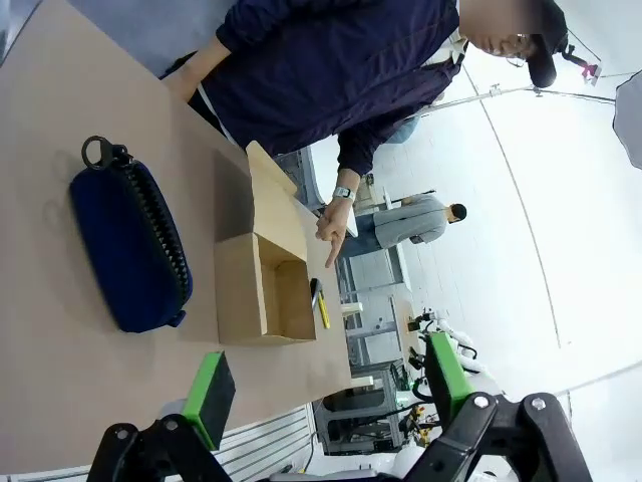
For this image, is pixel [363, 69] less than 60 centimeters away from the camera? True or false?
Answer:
false
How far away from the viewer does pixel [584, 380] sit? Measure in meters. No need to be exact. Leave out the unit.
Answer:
3.05
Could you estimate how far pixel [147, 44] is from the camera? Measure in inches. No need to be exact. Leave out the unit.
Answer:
63
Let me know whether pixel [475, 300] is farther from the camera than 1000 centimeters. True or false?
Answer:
false
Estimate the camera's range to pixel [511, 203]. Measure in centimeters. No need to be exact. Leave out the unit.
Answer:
405
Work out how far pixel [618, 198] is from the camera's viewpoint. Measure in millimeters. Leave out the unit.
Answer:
3374
